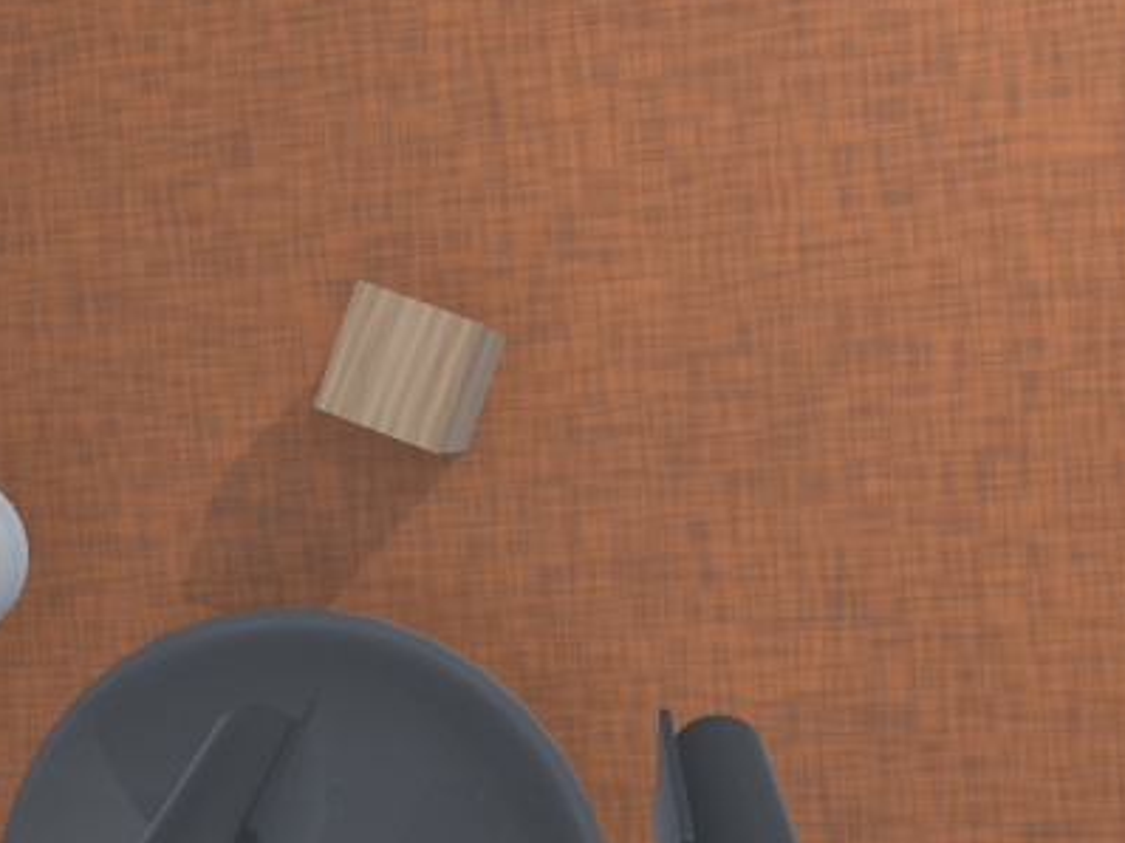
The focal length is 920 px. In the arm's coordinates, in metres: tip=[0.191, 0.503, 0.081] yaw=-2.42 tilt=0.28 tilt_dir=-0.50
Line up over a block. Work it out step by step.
Block: at (408, 369)
Spot straight below the gripper: (569, 601)
Offset right in the image ≈ -0.039 m
Offset up in the image ≈ 0.063 m
Image right, in the arm's axes = (cos(yaw), sin(yaw)) = (cos(-2.42), sin(-2.42)) = (-0.751, -0.661)
Image up, in the arm's axes = (-sin(yaw), cos(yaw)) = (0.661, -0.751)
Move = offset right * image right + offset up * image up = -0.039 * (-0.751, -0.661) + 0.063 * (0.661, -0.751) = (0.071, -0.022) m
Goal = tip + move = (0.191, 0.503) + (0.071, -0.022) = (0.262, 0.481) m
Distance to move = sqrt(0.071^2 + (-0.022)^2) = 0.074 m
Lined up before the move (within 0.02 m)? 0.074 >= 0.02, so no
